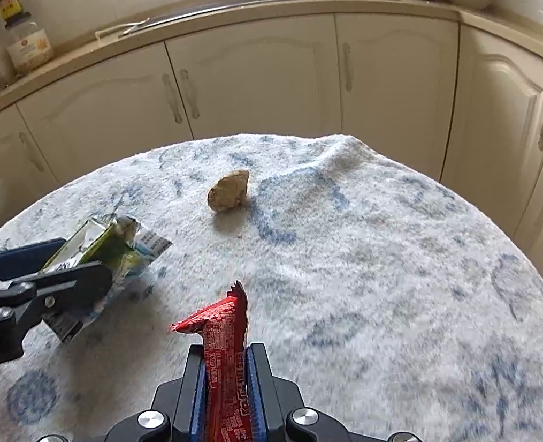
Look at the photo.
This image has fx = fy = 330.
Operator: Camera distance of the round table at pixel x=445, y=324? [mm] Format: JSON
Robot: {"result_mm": 157}
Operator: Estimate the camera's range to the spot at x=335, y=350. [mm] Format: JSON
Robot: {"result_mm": 155}
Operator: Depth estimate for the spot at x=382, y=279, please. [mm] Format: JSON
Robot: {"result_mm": 184}
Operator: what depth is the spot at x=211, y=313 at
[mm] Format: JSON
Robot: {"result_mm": 119}
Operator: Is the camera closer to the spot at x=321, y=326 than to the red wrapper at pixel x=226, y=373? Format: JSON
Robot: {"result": false}
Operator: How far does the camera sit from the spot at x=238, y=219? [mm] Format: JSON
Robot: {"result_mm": 233}
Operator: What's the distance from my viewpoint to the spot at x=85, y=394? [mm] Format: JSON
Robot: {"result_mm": 143}
